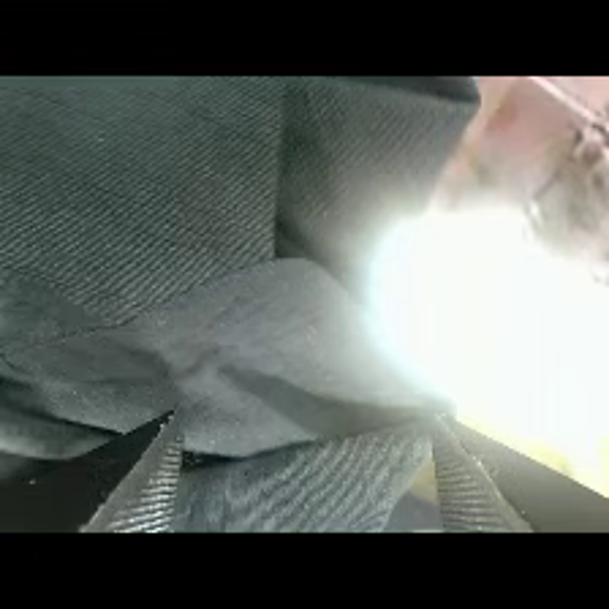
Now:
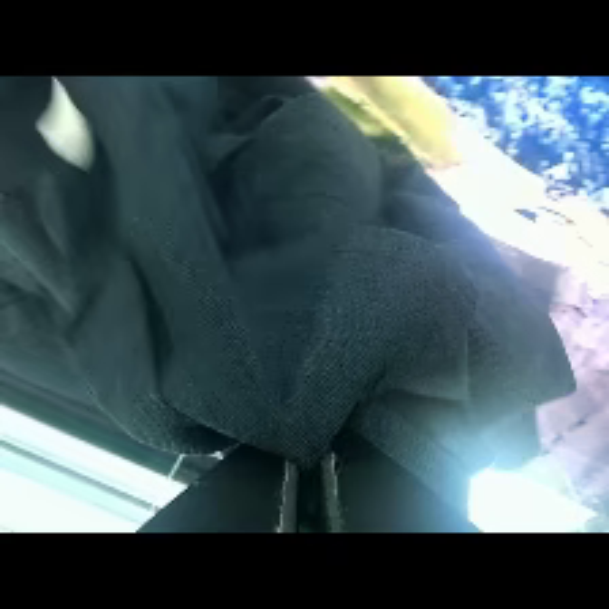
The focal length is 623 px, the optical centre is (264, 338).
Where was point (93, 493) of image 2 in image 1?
out of view
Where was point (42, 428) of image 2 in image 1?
out of view
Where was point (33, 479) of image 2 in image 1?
out of view
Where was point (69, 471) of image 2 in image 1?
out of view
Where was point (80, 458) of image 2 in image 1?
out of view
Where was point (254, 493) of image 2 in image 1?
on the gripper
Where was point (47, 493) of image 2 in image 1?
out of view
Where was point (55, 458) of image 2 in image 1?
out of view
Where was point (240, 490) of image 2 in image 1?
on the gripper
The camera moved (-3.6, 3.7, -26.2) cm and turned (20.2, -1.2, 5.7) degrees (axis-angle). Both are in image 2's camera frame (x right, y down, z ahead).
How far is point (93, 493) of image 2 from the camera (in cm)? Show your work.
In image 1: out of view, so can't triangulate
Estimated depth ~ 49.0 cm
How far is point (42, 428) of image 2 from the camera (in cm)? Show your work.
In image 1: out of view, so can't triangulate
Estimated depth ~ 48.0 cm
